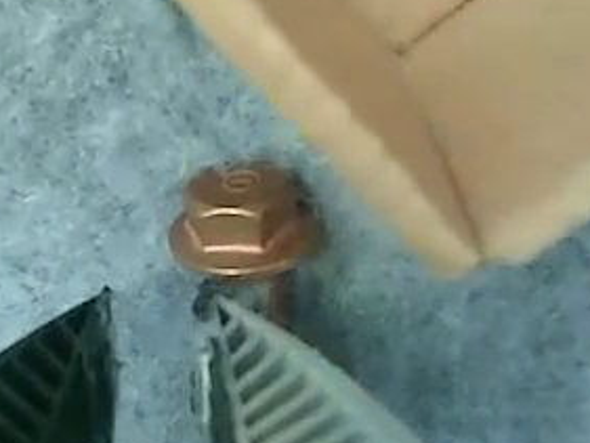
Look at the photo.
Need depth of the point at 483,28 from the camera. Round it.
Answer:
The camera is 12 cm from the point at 483,28.
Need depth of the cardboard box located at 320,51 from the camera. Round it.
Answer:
The camera is 9 cm from the cardboard box located at 320,51.
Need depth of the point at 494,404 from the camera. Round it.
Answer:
The camera is 16 cm from the point at 494,404.
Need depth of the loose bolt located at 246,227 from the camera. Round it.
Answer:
The camera is 13 cm from the loose bolt located at 246,227.
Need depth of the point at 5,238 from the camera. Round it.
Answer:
The camera is 14 cm from the point at 5,238.
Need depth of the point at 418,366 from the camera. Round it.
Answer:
The camera is 15 cm from the point at 418,366.
